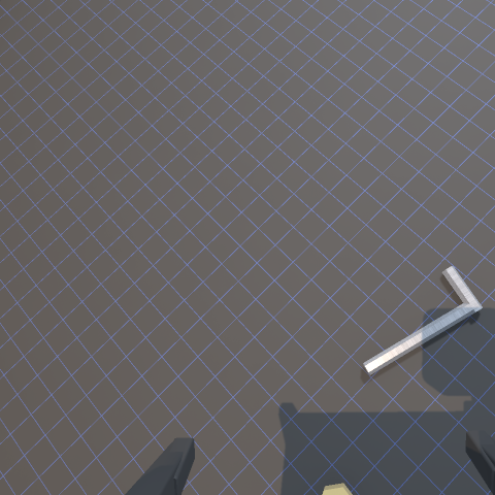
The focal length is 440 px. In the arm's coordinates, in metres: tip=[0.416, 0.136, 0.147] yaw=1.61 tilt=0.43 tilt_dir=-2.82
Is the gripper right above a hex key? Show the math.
Hex key: at (430, 328)
Spot straight below the gripper: (342, 415)
Error right in the picture: about 0.056 m
Error up in the picture: about 0.050 m
Picture right, in the arm's axes = (cos(yaw), sin(yaw)) = (cos(1.61), sin(1.61)) = (-0.039, 0.999)
Picture up, in the arm's axes = (-sin(yaw), cos(yaw)) = (-0.999, -0.039)
Move = error right * picture right + error up * picture up = 0.056 * (-0.039, 0.999) + 0.050 * (-0.999, -0.039) = (-0.052, 0.054) m
Goal = tip + move = (0.416, 0.136) + (-0.052, 0.054) = (0.364, 0.190) m
Distance to move = sqrt((-0.052)^2 + 0.054^2) = 0.075 m
Lined up (within 0.02 m)? 0.075 >= 0.02, so no
